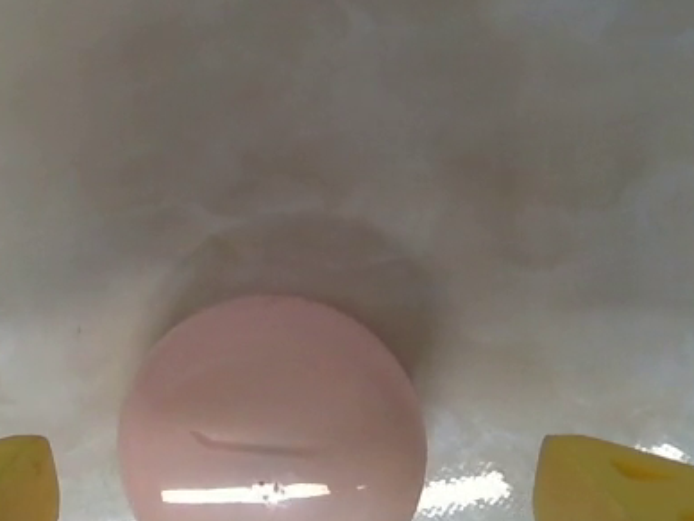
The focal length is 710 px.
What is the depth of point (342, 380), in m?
0.106
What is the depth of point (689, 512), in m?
0.069
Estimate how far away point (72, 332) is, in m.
0.126
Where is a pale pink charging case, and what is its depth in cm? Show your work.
Position in the image: (274, 439)
Edge pixels: (120, 447), (424, 447)
Apparent size = 424 − 120 = 304 px
Physical size ≈ 4.8 cm
Depth = focal length × physical size / apparent size = 710 × 4.8 / 304 = 11.2 cm
